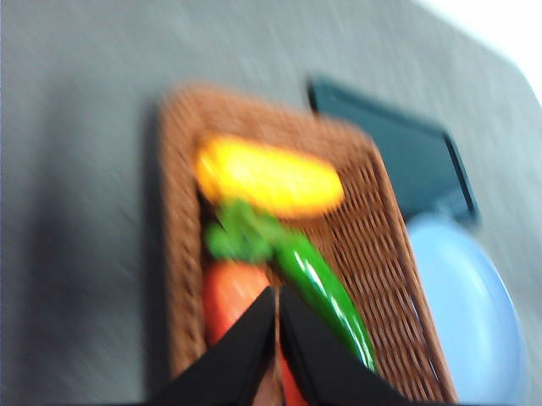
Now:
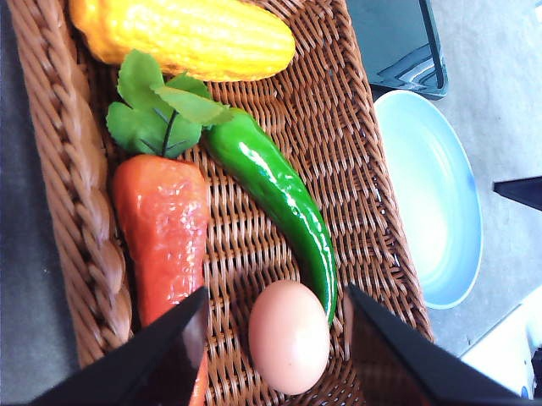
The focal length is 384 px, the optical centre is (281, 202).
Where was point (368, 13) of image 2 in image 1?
[403, 162]
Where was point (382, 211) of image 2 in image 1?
[420, 328]
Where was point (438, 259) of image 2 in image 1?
[484, 386]
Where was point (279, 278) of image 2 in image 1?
hidden
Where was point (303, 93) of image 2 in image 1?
[349, 225]
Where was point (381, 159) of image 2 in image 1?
[416, 281]
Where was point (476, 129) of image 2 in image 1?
[515, 260]
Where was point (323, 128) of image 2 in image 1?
[365, 253]
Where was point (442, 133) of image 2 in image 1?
[478, 262]
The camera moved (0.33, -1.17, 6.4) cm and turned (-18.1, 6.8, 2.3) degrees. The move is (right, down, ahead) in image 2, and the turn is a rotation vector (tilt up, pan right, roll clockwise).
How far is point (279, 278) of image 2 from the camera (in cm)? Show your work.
Match in image 1: hidden, so can't triangulate
Depth ≈ 24.7 cm
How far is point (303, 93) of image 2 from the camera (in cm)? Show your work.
Match in image 1: (349, 225)
Lens distortion: small
Without the rotation = (349, 225) rotated by (18.1, -6.8, -2.3) degrees = (302, 100)
Disparity in y = 100 - 93 = 7 px, too small to triangulate
Depth ≈ 27.3 cm
